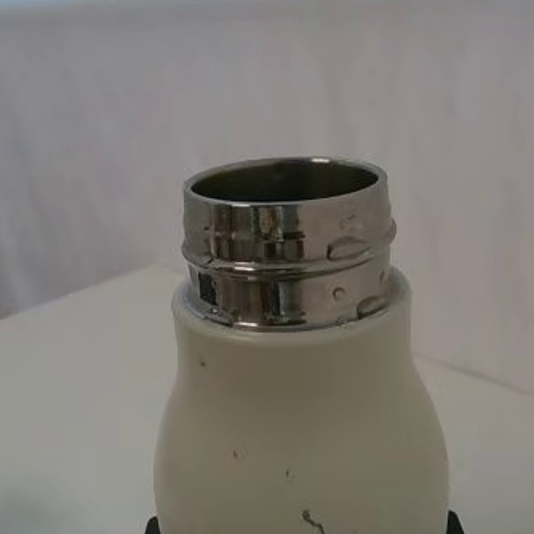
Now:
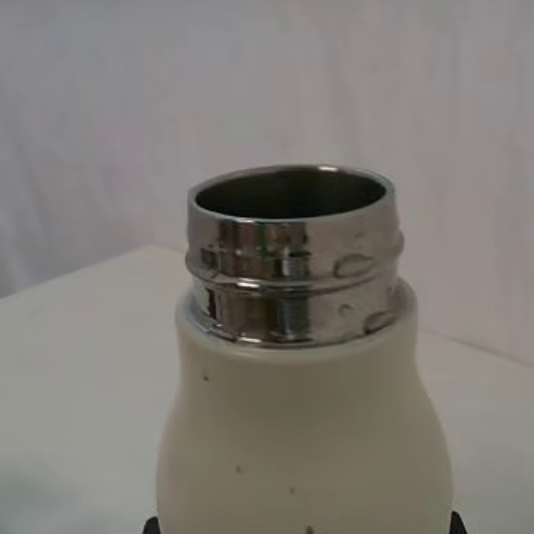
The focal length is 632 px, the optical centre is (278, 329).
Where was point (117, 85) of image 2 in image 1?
[122, 111]
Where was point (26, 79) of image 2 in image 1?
[32, 102]
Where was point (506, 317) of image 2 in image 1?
[501, 344]
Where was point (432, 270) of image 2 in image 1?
[429, 298]
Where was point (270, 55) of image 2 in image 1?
[273, 86]
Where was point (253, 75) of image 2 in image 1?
[255, 105]
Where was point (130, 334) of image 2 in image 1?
[131, 356]
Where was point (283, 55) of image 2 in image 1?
[285, 86]
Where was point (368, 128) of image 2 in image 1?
[367, 159]
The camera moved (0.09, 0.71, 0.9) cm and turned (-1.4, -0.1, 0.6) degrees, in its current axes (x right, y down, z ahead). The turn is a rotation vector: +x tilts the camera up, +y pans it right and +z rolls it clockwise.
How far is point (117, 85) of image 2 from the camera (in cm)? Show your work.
Match in image 1: (122, 111)
Lens distortion: small
Corrected for the turn = (122, 111) rotated by (1.4, 0.1, -0.6) degrees = (119, 95)
Parallax in y = 95 − 85 = 10 px
Pixels from centre = 95 − 329 = -234 px
Depth = (focal length × move down − pixels from centre × move ahead) ÷ parallax = (632 × 0.71 − (-234) × 0.9) ÷ 10 = (448.72 − (-210.6)) ÷ 10 = 659.32 ÷ 10 = 65.9 cm
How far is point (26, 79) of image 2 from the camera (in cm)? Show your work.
Match in image 1: (32, 102)
Lens distortion: small
Corrected for the turn = (32, 102) rotated by (1.4, 0.1, -0.6) degrees = (29, 87)
Parallax in y = 87 − 79 = 8 px, too small to triangulate
Depth by eye ≈ 76.1 cm
